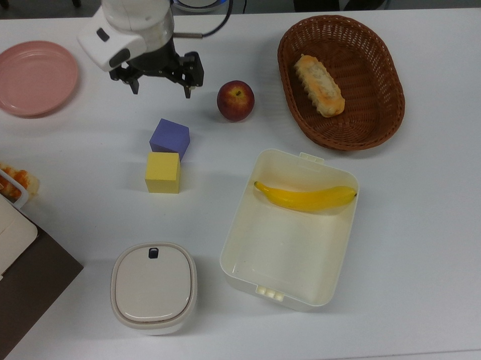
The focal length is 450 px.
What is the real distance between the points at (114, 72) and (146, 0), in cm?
21.6
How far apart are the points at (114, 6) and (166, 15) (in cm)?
6.9
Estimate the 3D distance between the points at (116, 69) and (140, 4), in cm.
20.0
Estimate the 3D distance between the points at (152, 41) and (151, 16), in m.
0.043
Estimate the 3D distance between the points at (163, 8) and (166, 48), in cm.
8.0
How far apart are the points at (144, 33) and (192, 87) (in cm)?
19.0
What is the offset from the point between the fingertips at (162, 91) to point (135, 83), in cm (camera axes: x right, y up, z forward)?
-4.4, 0.9, -1.8
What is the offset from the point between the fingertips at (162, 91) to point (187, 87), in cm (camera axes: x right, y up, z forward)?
4.8, 0.0, -3.2
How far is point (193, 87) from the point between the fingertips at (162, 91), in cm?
6.0
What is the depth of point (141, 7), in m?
0.537
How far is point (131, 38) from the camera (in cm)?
57.3
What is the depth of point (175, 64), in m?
0.686
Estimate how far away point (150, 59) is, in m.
0.636
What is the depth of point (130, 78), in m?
0.734
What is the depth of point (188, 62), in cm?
68.7
